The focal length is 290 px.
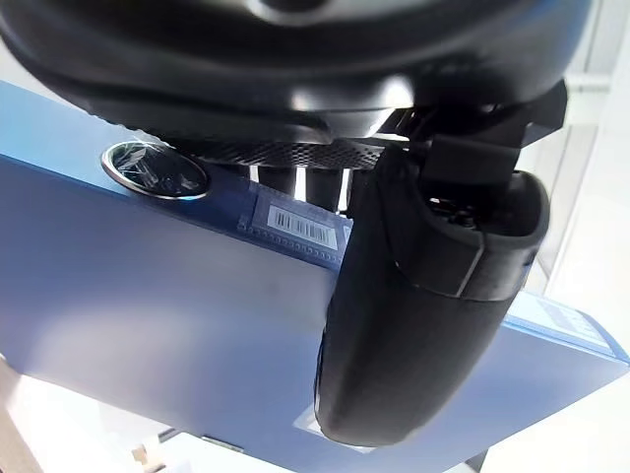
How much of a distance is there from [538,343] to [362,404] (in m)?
0.088

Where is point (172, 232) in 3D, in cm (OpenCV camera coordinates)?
(-5.0, -0.6, 9.5)

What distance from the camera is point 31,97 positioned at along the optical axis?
3.92 inches

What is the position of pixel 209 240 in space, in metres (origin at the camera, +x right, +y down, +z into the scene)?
(-0.038, -0.004, 0.094)

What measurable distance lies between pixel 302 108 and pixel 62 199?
3.53 inches

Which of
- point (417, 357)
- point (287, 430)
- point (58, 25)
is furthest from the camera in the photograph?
point (287, 430)

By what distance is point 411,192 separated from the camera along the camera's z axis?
0.049 meters

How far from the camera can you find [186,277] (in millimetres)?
106

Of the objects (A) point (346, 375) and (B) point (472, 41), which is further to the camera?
(A) point (346, 375)

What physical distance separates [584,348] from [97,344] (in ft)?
0.699

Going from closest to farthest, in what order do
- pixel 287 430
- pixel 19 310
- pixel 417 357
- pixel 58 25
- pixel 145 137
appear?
pixel 58 25 → pixel 417 357 → pixel 145 137 → pixel 19 310 → pixel 287 430

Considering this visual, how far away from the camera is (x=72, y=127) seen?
95mm

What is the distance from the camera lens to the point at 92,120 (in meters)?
0.099

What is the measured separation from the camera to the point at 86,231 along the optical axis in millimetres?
100

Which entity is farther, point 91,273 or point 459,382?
point 91,273

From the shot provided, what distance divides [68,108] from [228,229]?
72mm

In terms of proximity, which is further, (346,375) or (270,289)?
(270,289)

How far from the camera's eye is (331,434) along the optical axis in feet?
0.268

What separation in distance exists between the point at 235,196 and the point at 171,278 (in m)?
0.039

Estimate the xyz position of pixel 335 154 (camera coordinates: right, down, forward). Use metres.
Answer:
(0.002, -0.027, 0.082)

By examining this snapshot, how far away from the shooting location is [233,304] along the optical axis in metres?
0.111

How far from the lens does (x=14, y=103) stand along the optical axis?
0.096m

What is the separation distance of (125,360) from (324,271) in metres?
0.121
